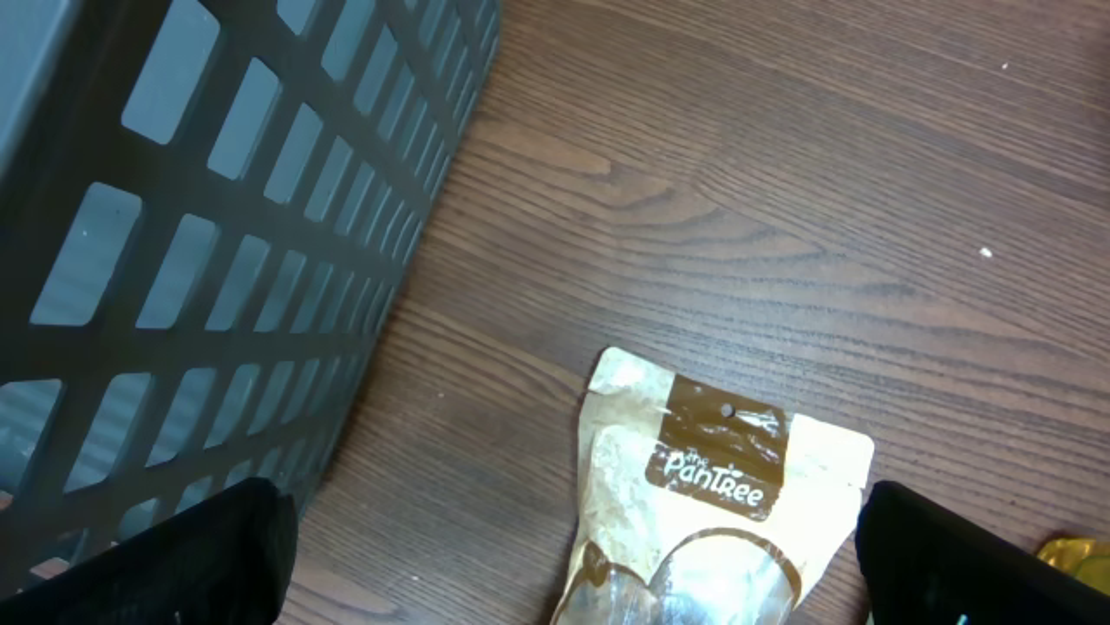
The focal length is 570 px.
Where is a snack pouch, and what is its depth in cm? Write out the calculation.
Location: (722, 480)
Opposite edges: (578, 484), (836, 549)
Size in the image = sqrt((836 - 578)^2 + (549 - 484)^2) = 266 px
Actual size: about 14.2 cm
Distance = focal length * actual size / size in the image = 570 * 14.2 / 266 = 30.4 cm
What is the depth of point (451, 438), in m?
0.326
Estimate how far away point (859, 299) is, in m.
0.320
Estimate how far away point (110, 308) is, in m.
0.117
